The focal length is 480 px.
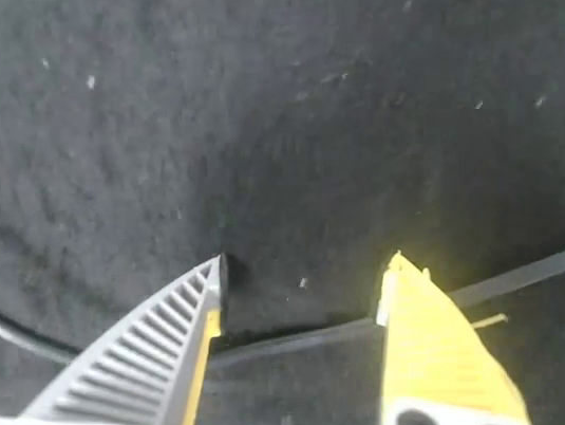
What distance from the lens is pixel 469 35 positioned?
0.337 feet

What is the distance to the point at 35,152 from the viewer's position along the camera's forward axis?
10.6 cm

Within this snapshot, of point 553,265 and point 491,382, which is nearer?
point 491,382

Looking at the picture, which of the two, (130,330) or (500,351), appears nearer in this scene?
(130,330)

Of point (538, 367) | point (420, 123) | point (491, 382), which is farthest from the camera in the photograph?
point (538, 367)

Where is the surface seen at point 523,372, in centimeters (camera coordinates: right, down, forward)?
(6.4, 4.3, 13.0)

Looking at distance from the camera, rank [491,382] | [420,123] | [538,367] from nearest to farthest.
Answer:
[491,382]
[420,123]
[538,367]

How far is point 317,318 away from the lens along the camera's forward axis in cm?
12.3

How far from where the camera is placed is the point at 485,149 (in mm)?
110

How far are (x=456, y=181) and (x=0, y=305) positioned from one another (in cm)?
11.4

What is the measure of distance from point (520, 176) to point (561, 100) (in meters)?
0.018

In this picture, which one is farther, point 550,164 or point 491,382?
point 550,164

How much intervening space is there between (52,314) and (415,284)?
0.290ft

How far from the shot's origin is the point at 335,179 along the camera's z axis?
11.1 centimetres

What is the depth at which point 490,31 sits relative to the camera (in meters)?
0.103

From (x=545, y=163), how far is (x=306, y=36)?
62 mm

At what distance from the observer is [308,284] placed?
0.394ft

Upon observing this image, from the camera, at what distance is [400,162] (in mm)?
111

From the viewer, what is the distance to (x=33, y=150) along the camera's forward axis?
0.106 meters

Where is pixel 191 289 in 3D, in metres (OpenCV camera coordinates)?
(-0.020, 0.017, 0.108)

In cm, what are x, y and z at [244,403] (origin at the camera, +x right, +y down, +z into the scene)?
(-1.0, 5.1, 13.1)

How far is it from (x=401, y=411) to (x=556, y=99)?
7.7 centimetres
